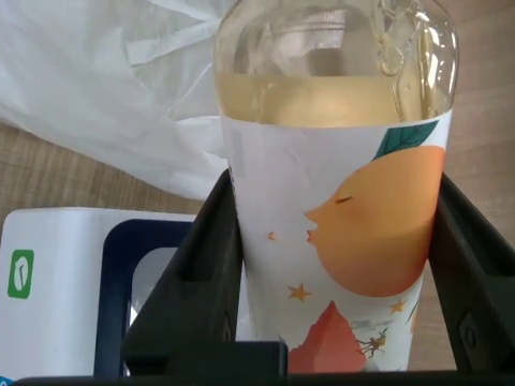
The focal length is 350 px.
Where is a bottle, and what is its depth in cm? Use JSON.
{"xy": [335, 68], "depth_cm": 7.2}
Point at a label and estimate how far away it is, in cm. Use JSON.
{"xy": [337, 186], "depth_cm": 7.9}
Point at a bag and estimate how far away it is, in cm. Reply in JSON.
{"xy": [87, 70], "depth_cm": 10.7}
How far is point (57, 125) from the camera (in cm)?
12.2
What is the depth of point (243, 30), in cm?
7.8
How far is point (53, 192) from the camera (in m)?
0.157
